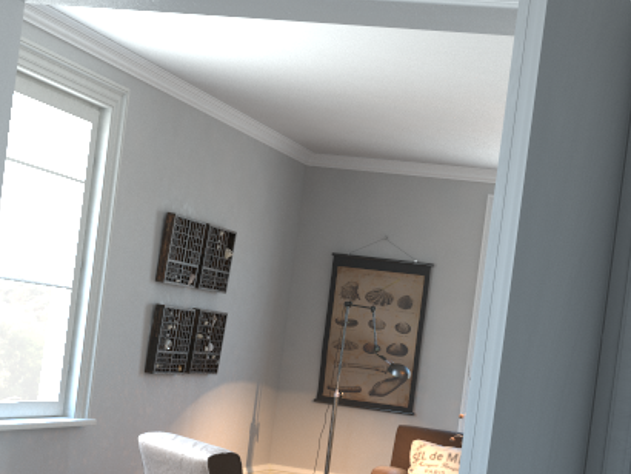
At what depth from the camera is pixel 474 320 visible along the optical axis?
9.97 meters

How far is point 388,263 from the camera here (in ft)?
33.5

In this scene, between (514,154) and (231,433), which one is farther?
(231,433)

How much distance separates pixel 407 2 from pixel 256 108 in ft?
19.5

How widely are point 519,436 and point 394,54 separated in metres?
4.60

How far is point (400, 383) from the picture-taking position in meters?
10.1

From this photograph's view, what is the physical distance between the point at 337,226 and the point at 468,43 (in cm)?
439

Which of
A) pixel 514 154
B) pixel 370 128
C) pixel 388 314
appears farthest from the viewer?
pixel 388 314

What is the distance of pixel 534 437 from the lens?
2.20 m

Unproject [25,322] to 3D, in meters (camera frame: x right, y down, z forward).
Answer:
(-5.58, 1.66, 26.62)

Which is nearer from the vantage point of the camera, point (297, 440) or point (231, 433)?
point (231, 433)

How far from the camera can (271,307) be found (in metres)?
10.1

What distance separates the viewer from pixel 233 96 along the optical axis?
8374mm

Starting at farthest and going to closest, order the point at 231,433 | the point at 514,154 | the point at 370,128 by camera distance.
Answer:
the point at 231,433, the point at 370,128, the point at 514,154

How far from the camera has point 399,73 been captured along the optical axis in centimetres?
698

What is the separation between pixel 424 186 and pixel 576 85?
26.3 ft

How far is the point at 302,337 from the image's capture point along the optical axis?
34.1 feet

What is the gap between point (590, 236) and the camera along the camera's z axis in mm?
2437

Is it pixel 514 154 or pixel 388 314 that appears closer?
pixel 514 154

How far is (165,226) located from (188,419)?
1392 millimetres

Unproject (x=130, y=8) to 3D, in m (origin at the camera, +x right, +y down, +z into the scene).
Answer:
(-0.42, -0.52, 3.23)

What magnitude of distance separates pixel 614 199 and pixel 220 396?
22.6 feet

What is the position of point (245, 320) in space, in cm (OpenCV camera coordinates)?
(-49, 59, 960)
